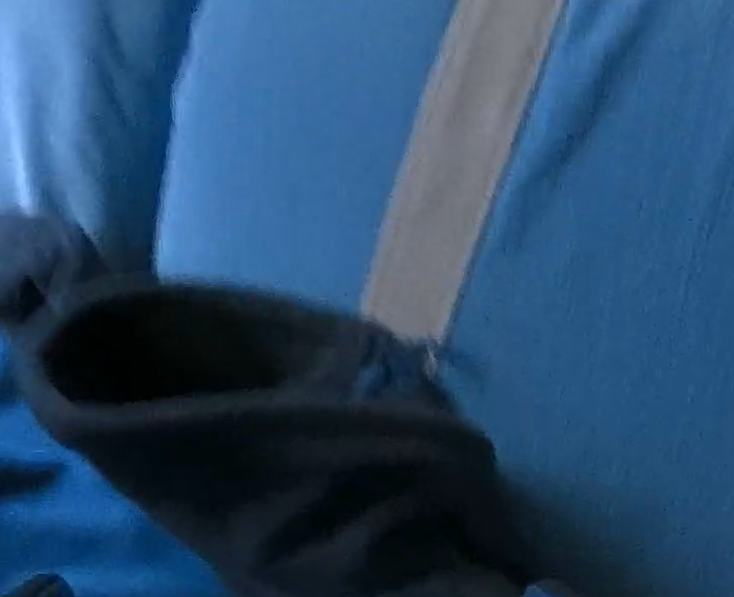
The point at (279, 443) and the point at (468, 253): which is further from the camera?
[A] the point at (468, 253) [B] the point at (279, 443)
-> [A]
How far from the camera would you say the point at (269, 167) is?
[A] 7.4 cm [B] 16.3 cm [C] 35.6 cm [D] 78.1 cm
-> [C]
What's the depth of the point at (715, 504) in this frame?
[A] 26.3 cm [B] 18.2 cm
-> [A]
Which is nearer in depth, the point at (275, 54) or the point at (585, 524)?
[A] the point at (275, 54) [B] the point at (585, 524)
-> [B]
